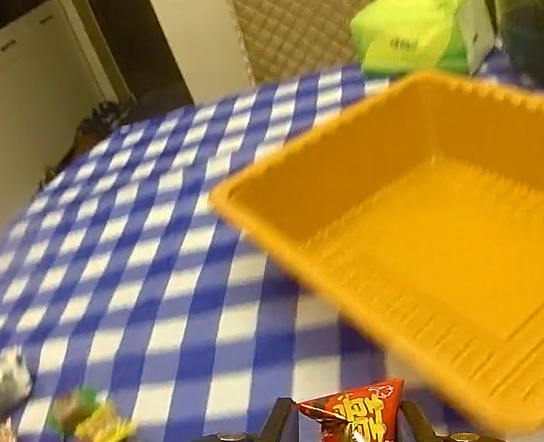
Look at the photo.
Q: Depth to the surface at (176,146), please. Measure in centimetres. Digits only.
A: 64.3
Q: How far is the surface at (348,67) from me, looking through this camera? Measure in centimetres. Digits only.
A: 66.7
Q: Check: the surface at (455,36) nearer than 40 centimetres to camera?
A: No
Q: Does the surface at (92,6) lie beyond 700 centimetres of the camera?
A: No
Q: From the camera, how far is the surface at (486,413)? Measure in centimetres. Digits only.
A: 17.8
